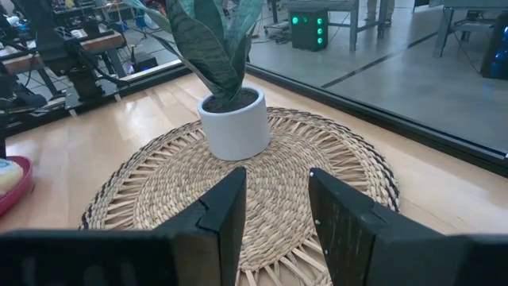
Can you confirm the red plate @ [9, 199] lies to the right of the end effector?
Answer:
nope
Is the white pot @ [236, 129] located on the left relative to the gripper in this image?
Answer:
yep
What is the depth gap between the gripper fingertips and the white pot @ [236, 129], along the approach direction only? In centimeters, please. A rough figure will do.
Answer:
23 centimeters ahead.
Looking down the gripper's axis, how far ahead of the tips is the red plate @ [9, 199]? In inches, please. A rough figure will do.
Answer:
The red plate @ [9, 199]: 8 inches.
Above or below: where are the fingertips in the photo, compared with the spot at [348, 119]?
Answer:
In the photo, the fingertips are below the spot at [348, 119].
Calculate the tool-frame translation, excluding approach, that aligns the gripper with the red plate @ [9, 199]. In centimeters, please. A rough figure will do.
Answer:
Go 35 centimeters to the left and 15 centimeters down.
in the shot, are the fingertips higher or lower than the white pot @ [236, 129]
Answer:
In the shot, the fingertips appear lower than the white pot @ [236, 129].
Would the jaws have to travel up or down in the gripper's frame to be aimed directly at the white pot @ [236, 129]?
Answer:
It's down.
